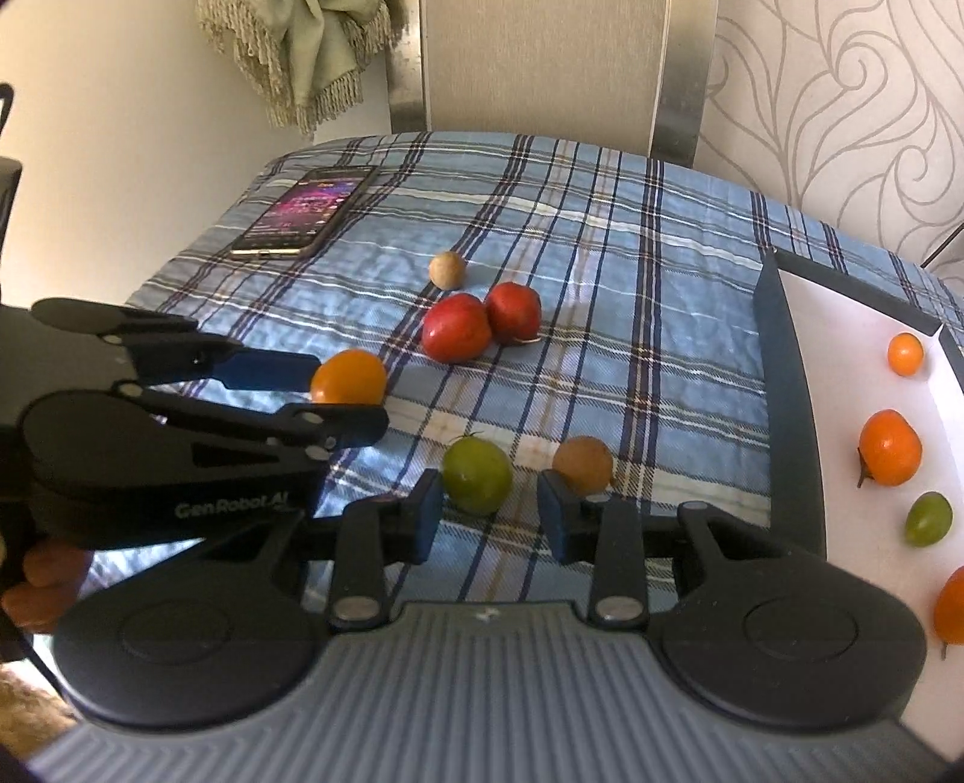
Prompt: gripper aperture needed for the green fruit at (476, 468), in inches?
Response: 1.0 inches

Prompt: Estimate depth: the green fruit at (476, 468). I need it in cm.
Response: 15.6 centimeters

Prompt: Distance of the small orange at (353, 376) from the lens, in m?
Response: 0.185 meters

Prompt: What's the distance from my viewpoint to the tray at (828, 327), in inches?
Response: 9.4 inches

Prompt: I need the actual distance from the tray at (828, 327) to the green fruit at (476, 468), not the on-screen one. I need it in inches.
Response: 10.1 inches

